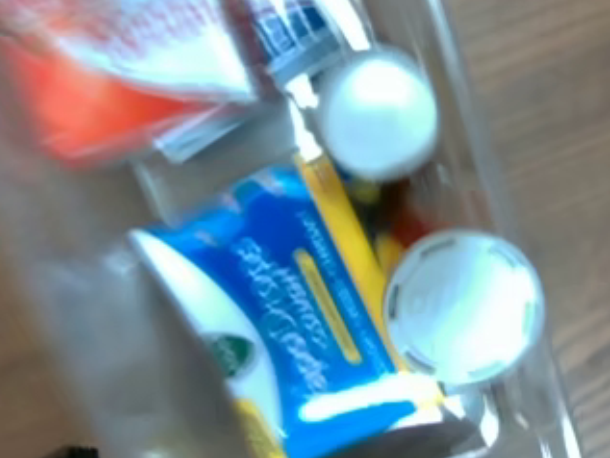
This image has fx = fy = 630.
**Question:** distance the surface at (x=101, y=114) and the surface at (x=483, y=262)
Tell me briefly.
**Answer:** Somewhere around 12.4 cm.

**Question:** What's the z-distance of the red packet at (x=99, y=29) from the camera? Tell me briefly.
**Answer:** The depth is 18.7 cm.

